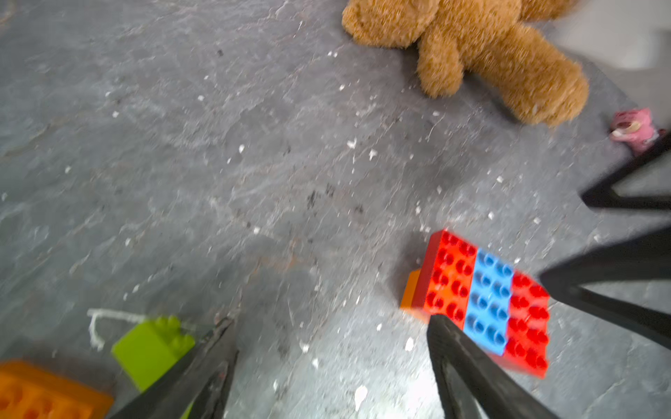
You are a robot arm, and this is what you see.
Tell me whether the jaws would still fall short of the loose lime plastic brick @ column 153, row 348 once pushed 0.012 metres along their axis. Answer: Yes
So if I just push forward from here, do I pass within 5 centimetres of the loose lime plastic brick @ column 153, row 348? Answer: No
